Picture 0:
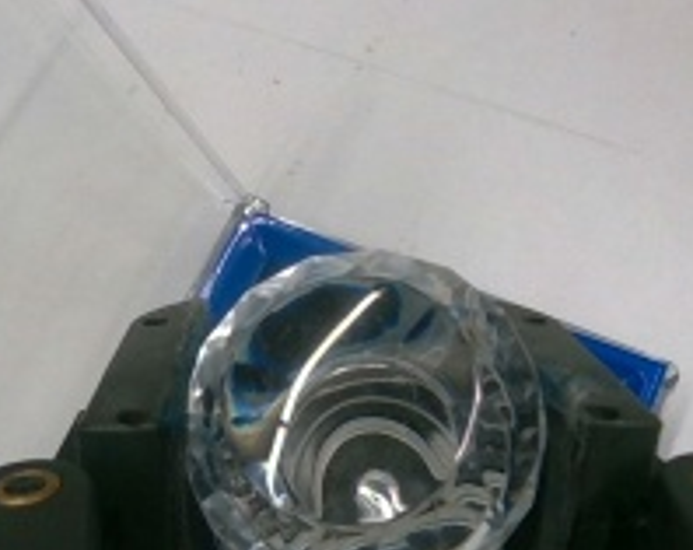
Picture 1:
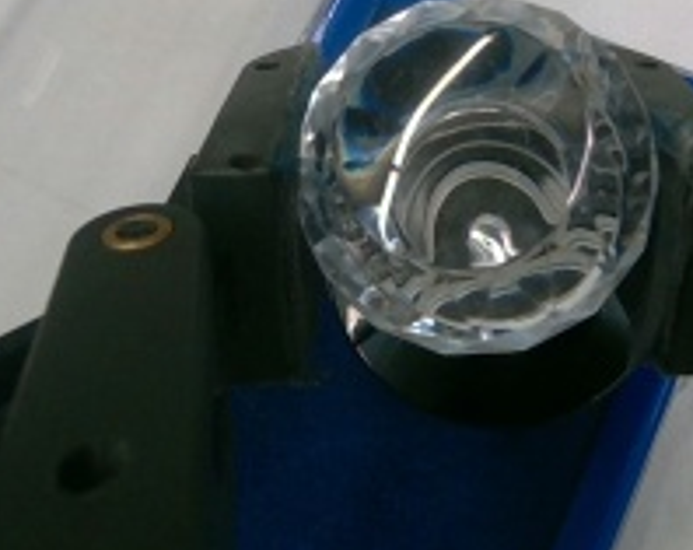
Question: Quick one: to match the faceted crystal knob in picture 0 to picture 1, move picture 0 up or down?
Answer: up

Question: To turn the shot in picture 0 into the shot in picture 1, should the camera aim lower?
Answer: yes

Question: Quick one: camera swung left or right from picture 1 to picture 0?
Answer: right

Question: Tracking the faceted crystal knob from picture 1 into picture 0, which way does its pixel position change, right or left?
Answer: left

